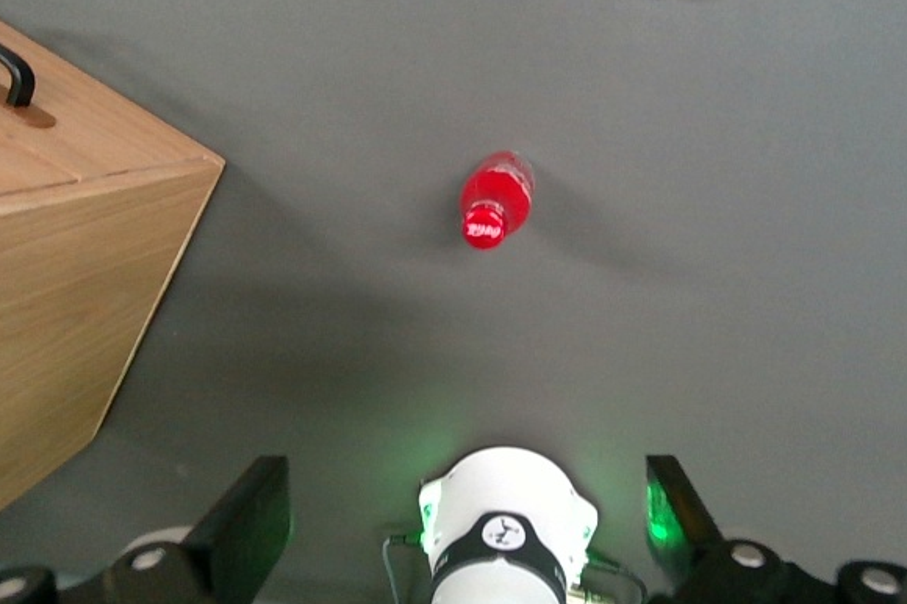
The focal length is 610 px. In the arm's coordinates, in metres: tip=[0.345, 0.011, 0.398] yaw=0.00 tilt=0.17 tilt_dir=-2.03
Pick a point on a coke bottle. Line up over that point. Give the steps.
Coke bottle: at (494, 201)
Going straight down, the gripper lands at: (515, 223)
Gap right in the picture ≈ -0.013 m
Gap up in the picture ≈ 0.020 m
Picture right, in the arm's axes = (cos(yaw), sin(yaw)) = (cos(0.00), sin(0.00)) = (1.000, 0.000)
Picture up, in the arm's axes = (-sin(yaw), cos(yaw)) = (0.000, 1.000)
Move = gap right × picture right + gap up × picture up = -0.013 × (1.000, 0.000) + 0.020 × (0.000, 1.000) = (-0.013, 0.020) m
Target = tip + move = (0.345, 0.011) + (-0.013, 0.020) = (0.332, 0.031) m
Length of the move = √((-0.013)² + 0.020²) = 0.024 m
Lined up already (within 0.02 m)? 0.024 ≥ 0.02, so no
